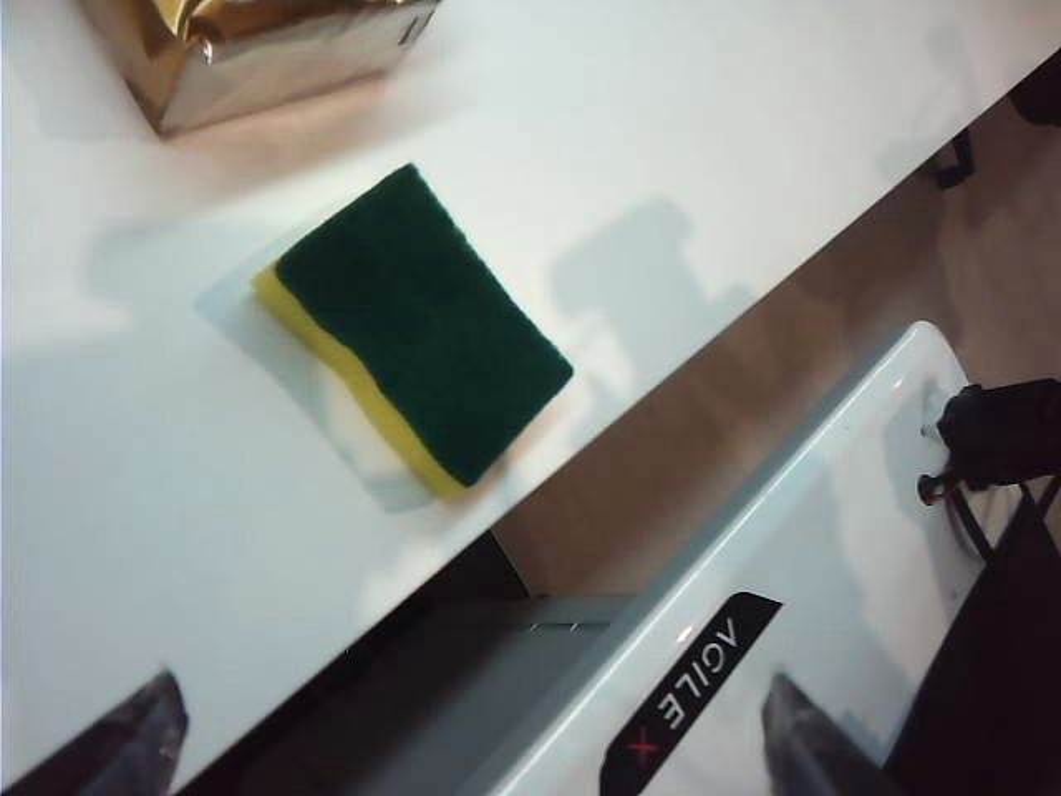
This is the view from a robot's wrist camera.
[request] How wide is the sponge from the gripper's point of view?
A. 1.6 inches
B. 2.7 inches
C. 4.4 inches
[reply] B. 2.7 inches
